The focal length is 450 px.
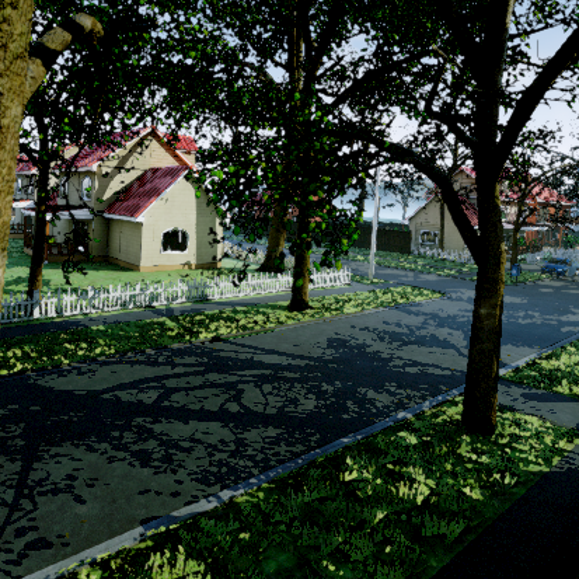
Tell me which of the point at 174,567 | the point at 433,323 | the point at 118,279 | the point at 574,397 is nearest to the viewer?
the point at 174,567

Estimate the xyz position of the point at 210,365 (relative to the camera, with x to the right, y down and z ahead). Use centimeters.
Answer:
(-238, 216, 1349)

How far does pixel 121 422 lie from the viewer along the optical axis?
9.76 metres

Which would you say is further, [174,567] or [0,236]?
[174,567]

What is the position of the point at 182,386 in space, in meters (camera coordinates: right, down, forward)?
(-2.82, 2.45, 11.86)

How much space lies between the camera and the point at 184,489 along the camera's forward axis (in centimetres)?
795

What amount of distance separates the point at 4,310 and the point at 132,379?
21.8ft

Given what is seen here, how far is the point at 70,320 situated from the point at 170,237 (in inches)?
472

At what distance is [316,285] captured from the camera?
2613cm

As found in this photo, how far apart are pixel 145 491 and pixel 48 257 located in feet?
79.3

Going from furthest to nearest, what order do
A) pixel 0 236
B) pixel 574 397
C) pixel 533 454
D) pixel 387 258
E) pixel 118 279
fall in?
1. pixel 387 258
2. pixel 118 279
3. pixel 574 397
4. pixel 533 454
5. pixel 0 236

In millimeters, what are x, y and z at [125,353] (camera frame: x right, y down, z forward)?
(-5063, 1924, 13630)

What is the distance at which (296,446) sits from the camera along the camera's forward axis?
31.9 ft

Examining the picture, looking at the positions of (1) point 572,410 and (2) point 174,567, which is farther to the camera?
(1) point 572,410

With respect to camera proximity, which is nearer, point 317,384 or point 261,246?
point 317,384

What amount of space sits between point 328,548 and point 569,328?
1911cm

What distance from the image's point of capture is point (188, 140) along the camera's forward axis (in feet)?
109

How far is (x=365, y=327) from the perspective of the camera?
19.2 meters

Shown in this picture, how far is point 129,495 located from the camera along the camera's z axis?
7613 mm

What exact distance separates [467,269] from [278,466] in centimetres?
3369

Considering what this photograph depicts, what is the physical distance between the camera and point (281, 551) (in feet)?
22.5

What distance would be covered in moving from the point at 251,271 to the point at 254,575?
2398cm

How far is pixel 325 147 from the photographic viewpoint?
905cm
